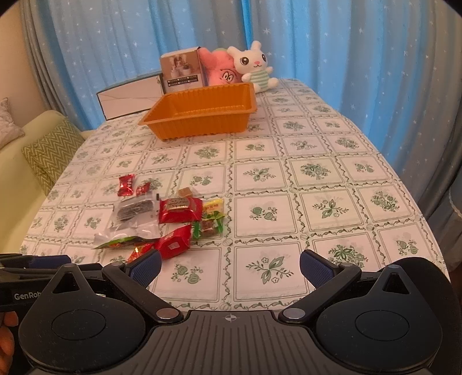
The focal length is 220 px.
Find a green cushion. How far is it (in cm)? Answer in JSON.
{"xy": [50, 154], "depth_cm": 95.3}
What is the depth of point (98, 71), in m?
0.972
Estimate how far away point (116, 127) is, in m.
0.637
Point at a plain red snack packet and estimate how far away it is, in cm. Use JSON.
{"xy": [175, 210], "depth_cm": 29.6}
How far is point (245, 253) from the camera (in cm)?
26.7
